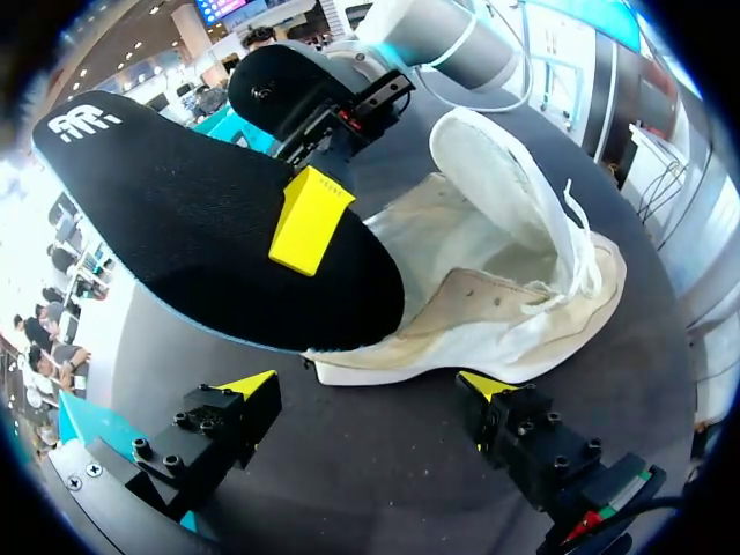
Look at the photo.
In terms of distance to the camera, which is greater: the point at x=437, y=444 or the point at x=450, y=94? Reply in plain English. That would be the point at x=450, y=94.
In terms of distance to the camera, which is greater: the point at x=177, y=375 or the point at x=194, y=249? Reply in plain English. That would be the point at x=177, y=375.
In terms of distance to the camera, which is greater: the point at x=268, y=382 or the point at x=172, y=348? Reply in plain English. That would be the point at x=172, y=348.
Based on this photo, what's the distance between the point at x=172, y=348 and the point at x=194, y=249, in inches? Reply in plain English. My estimate is 11.9 inches.
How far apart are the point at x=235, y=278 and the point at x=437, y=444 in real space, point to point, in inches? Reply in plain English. Looks like 6.8 inches.
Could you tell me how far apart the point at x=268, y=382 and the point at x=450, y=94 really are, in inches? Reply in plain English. It's about 26.8 inches.
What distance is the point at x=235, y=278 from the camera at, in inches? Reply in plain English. 3.0 inches, roughly.
